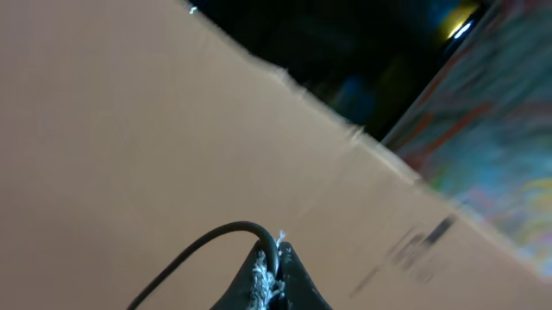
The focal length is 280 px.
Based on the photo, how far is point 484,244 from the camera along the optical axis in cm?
52.3

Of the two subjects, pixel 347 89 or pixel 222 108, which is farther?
pixel 347 89

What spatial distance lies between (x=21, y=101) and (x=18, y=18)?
12.0cm

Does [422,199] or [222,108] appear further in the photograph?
[422,199]

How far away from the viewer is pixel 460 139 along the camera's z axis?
59.30 inches

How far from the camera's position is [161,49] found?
428 mm

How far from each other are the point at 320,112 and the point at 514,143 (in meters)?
1.25

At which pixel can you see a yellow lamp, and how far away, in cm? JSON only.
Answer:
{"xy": [455, 19], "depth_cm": 201.9}

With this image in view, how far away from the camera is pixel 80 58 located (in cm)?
42.4

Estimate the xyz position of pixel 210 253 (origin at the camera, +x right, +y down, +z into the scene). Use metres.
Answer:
(-0.117, 0.174, 0.496)

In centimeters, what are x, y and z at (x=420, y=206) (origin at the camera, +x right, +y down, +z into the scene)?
(25.7, 9.1, 49.9)

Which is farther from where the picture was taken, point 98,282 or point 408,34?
point 408,34

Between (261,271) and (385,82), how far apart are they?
2.30 metres

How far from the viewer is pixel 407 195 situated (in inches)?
19.40

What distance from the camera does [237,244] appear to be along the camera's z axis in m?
0.50

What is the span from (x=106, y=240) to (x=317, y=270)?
1.229 ft

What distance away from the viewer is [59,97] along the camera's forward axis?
0.43 metres

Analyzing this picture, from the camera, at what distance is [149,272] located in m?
0.49
